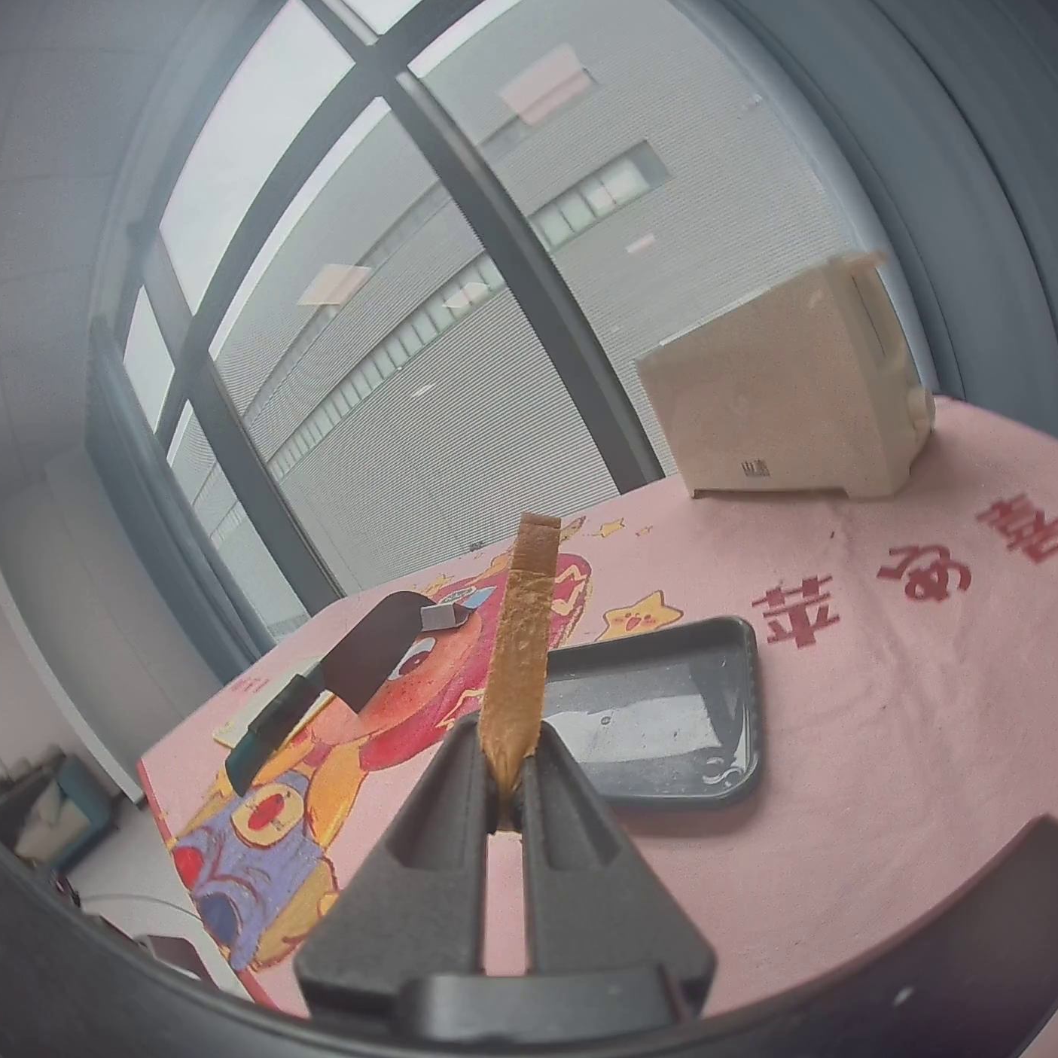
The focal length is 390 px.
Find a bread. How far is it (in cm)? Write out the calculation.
Pixel: (519, 649)
Endpoints: (491, 655), (547, 662)
Span in the image = sqrt((547 - 491)^2 + (662 - 655)^2) = 56 px
True span: about 1.2 cm
Depth = focal length * true span / span in the image = 390 * 1.2 / 56 = 8.4 cm
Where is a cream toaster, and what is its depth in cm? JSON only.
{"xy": [785, 389], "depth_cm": 23.6}
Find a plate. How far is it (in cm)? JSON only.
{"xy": [650, 707], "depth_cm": 18.0}
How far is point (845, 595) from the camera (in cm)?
16.5
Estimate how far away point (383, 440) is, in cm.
118.7
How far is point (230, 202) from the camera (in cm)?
107.1
